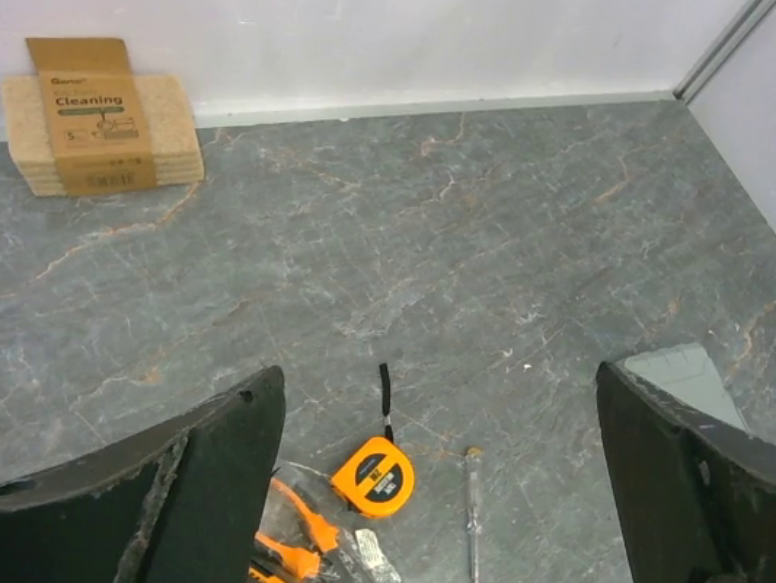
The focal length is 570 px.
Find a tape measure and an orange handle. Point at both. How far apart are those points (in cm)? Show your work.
Tape measure: pixel (374, 481), depth ~ 47.0 cm
Orange handle: pixel (323, 535), depth ~ 44.2 cm
Gap across the image ~ 4.9 cm
Depth gap = 47.0 - 44.2 = 2.8 cm
Distance = sqrt(gap across the image**2 + depth gap**2) = sqrt(4.9**2 + 2.8**2) = 5.6 cm
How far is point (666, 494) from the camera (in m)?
0.103
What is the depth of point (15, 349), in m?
0.448
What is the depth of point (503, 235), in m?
0.668
